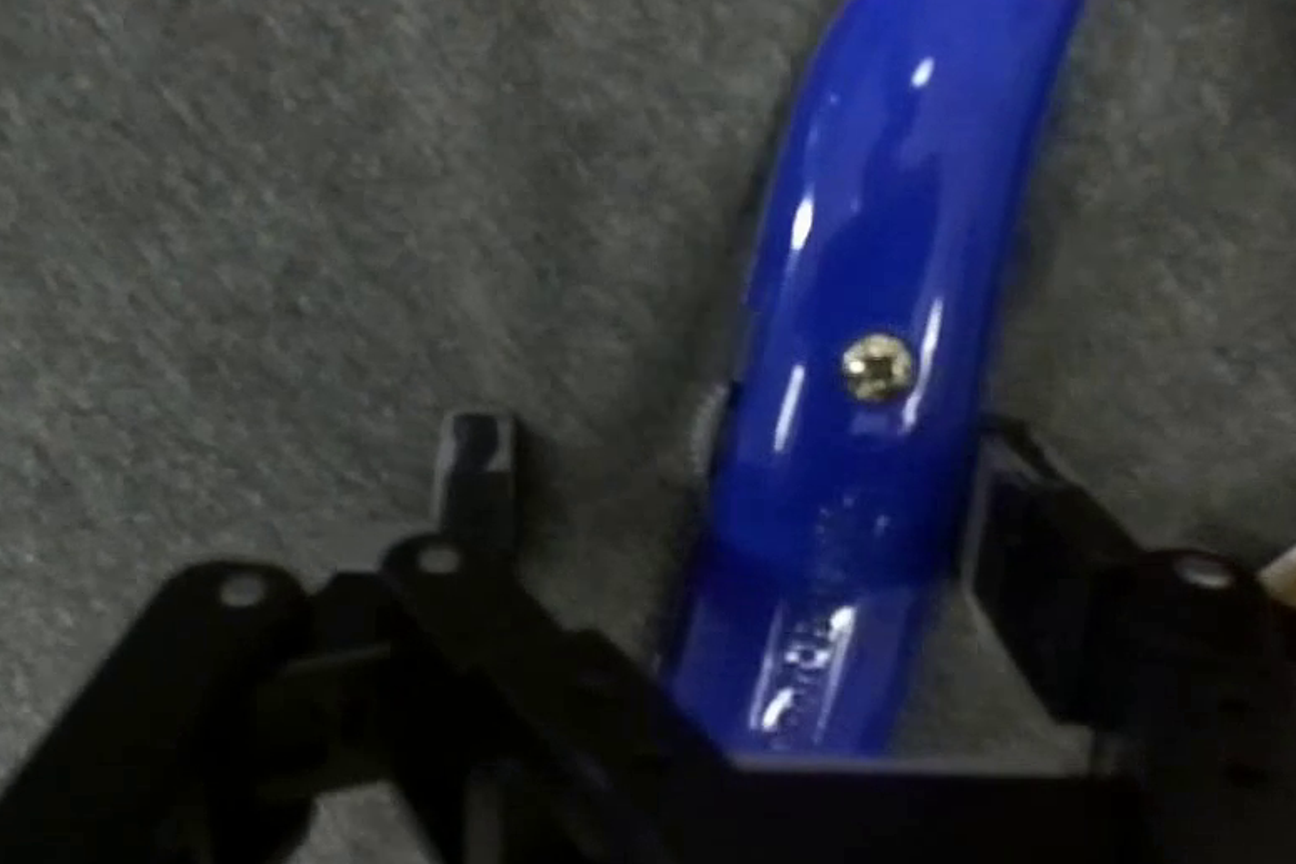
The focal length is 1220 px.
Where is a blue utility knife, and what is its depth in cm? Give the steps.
Location: (846, 437)
Edge pixels: (744, 303), (986, 359)
Apparent span = sqrt((986 - 744)^2 + (359 - 303)^2) = 248 px
True span: about 3.1 cm
Distance = focal length * true span / apparent span = 1220 * 3.1 / 248 = 15.2 cm
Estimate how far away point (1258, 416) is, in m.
0.167
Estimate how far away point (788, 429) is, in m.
0.158
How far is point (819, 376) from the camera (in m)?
0.157
